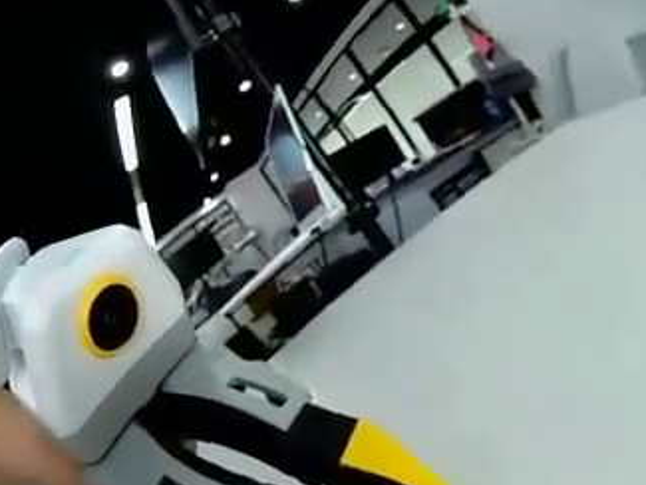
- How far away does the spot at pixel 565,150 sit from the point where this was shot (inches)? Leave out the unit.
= 27.2
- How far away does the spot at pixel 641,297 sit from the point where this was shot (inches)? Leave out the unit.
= 7.2
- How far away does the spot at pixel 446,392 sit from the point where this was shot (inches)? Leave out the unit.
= 9.4
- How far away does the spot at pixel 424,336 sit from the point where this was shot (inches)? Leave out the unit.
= 13.2
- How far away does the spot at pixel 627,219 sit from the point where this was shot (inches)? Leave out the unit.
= 11.0
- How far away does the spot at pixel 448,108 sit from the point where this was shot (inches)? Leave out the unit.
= 103.3
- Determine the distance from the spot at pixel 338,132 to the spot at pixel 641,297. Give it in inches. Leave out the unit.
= 159.0
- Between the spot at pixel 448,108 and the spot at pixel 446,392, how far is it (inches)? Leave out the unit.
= 105.6
